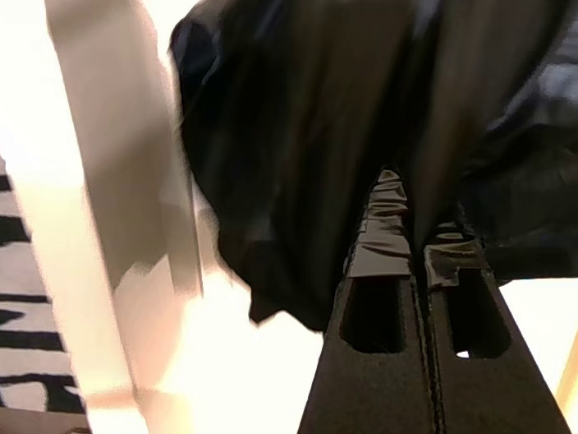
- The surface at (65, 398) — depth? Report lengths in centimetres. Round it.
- 83 cm
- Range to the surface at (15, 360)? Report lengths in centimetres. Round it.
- 80 cm
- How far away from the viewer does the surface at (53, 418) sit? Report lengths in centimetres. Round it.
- 86 cm
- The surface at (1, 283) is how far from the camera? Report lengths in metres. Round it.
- 0.73 m
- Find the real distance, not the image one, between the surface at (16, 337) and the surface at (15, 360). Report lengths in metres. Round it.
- 0.05 m
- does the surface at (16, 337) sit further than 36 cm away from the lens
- yes
